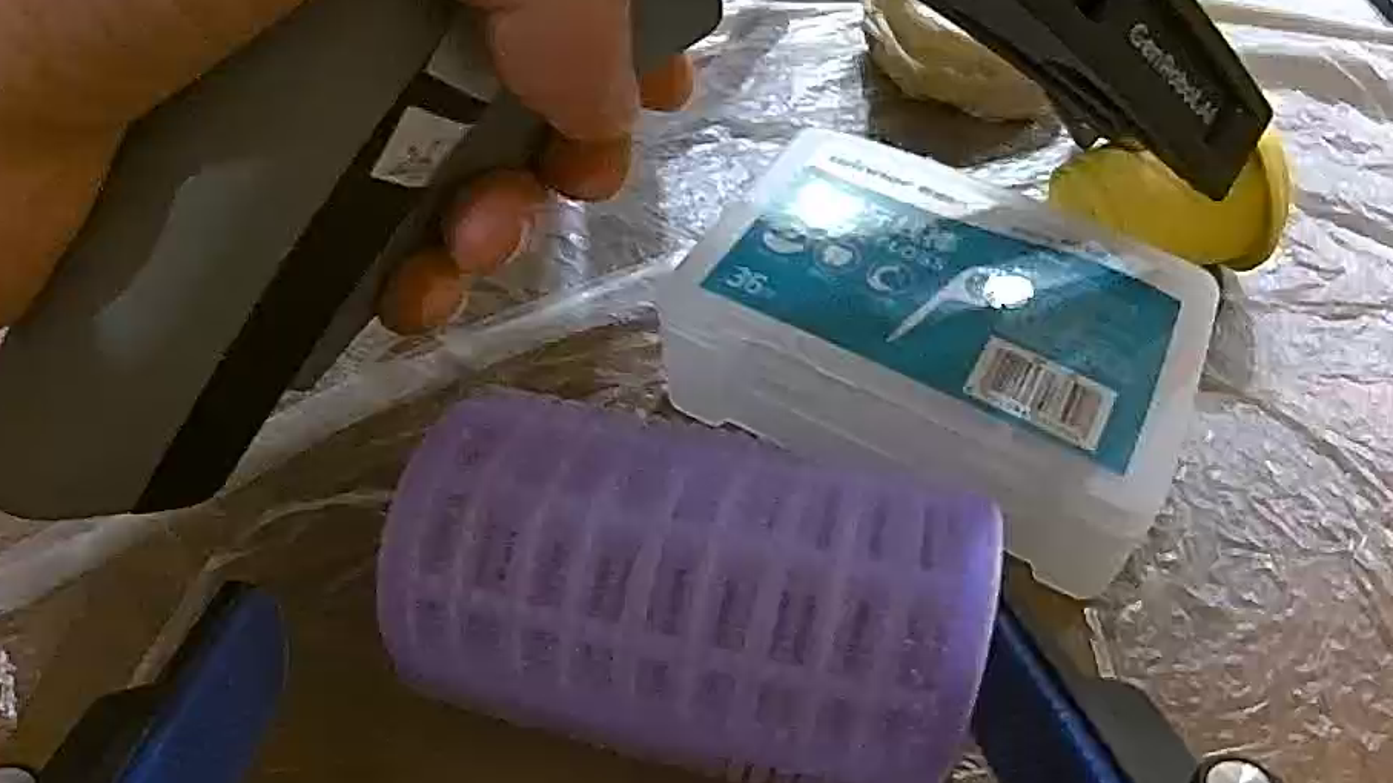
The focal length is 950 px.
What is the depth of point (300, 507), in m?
0.15
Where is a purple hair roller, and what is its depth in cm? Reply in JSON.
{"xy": [693, 584], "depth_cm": 10.2}
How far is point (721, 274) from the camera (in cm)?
14.4
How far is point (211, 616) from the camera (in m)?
0.10
